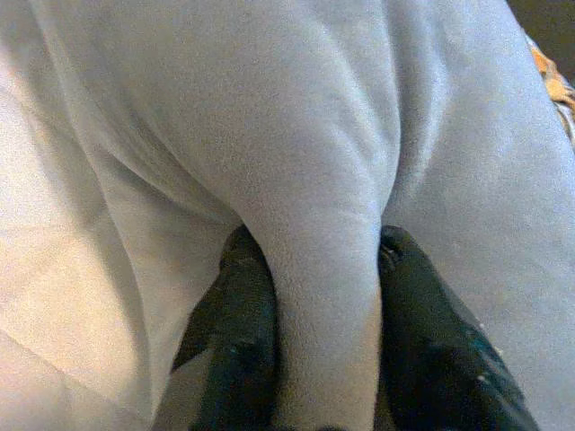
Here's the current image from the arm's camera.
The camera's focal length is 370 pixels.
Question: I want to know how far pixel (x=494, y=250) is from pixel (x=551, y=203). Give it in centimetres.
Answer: 2.3 centimetres

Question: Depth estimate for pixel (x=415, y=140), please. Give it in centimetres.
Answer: 9.3 centimetres

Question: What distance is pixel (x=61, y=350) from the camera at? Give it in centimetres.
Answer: 13.0 centimetres

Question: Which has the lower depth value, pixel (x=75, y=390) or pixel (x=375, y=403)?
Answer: pixel (x=375, y=403)

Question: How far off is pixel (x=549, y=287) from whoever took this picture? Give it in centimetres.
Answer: 10.0 centimetres

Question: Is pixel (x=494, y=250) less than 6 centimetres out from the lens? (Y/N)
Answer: N

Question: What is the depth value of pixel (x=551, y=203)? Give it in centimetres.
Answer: 10.3 centimetres

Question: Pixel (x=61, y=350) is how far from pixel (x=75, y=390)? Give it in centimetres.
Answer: 1.5 centimetres

